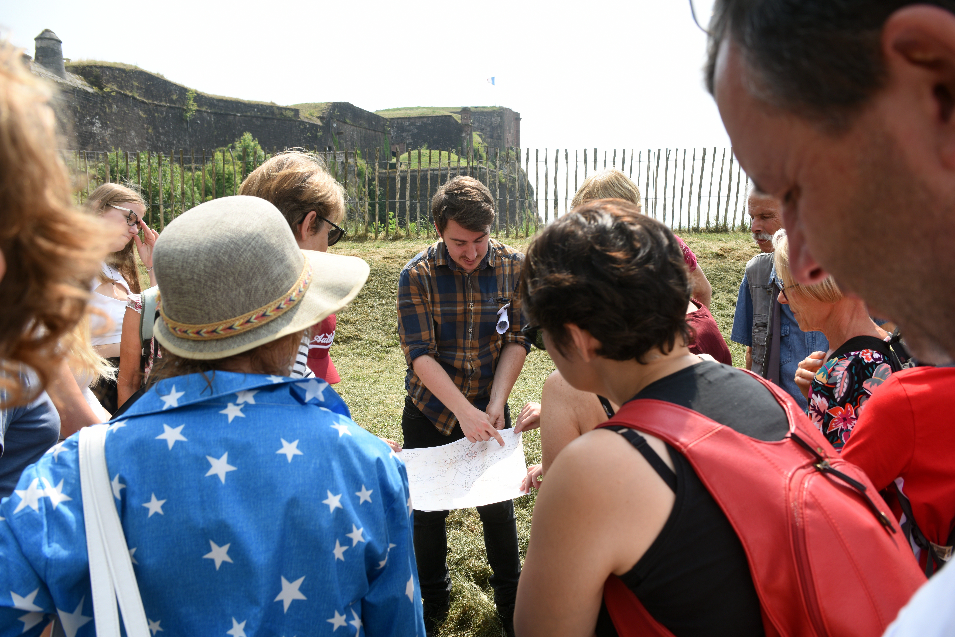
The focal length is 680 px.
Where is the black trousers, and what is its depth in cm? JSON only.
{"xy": [437, 528], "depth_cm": 227.3}
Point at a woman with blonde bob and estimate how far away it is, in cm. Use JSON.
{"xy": [309, 228], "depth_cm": 176.0}
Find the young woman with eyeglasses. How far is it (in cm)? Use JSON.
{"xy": [116, 273], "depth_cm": 251.4}
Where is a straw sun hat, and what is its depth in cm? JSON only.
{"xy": [243, 280], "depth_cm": 112.1}
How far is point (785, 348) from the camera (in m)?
2.368
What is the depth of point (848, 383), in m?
1.555
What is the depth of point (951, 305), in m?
0.713
